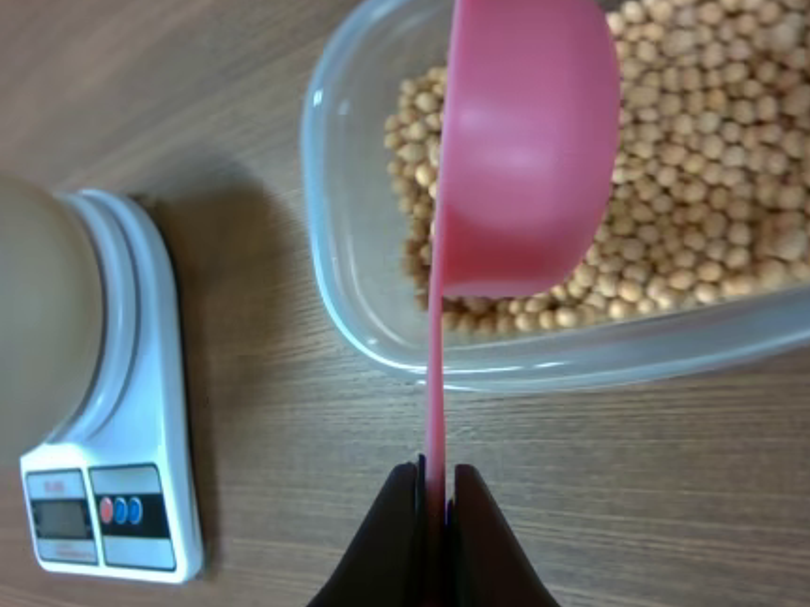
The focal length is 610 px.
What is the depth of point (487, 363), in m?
0.152
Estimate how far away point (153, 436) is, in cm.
30.7
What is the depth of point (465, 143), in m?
0.098
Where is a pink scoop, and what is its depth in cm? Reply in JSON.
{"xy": [529, 147], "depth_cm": 9.8}
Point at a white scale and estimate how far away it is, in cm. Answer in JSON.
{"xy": [108, 476], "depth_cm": 32.8}
